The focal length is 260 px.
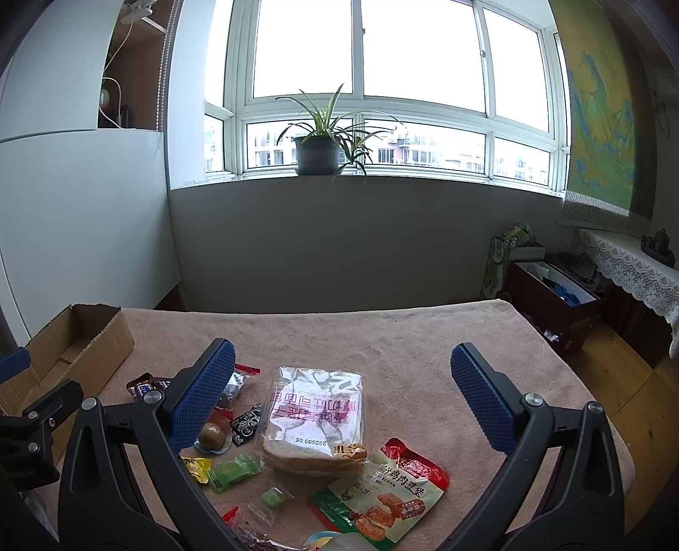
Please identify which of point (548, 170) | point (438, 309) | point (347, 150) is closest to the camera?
point (438, 309)

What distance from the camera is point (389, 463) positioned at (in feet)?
0.55

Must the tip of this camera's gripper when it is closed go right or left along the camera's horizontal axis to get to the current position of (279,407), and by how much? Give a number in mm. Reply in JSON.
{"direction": "left", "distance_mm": 52}

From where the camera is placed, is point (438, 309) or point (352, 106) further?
point (352, 106)

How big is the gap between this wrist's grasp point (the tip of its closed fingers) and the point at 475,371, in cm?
6.8

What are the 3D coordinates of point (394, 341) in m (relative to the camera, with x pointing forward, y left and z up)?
(0.336, -0.072, -0.099)

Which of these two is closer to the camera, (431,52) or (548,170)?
(431,52)

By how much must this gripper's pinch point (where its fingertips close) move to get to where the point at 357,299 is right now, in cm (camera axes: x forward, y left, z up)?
(74.3, -5.3, -7.1)

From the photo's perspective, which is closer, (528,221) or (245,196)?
(245,196)

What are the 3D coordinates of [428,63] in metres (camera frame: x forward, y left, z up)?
(1.192, -0.549, 1.278)

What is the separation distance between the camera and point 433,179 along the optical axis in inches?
29.05

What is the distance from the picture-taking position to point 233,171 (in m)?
1.34

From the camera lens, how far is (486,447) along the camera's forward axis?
0.17 m

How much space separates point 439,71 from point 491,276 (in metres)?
1.33

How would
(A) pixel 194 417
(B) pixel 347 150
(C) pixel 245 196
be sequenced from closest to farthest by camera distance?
(A) pixel 194 417 → (B) pixel 347 150 → (C) pixel 245 196

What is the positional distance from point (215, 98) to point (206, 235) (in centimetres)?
90.4

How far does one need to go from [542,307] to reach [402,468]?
67.0cm

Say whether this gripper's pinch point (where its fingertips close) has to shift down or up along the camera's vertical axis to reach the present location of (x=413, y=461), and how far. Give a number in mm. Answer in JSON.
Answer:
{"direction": "down", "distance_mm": 122}

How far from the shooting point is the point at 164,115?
0.58 m

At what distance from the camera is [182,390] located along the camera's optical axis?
2.61 inches

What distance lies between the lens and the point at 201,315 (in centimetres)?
38.2

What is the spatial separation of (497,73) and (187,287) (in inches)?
85.72

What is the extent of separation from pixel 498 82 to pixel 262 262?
1870mm

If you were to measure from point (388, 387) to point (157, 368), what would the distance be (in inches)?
11.40

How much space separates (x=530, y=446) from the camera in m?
0.04

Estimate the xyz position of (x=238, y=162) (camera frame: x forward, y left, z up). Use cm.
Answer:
(133.5, 58.9, 60.5)

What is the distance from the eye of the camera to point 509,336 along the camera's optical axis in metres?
0.32
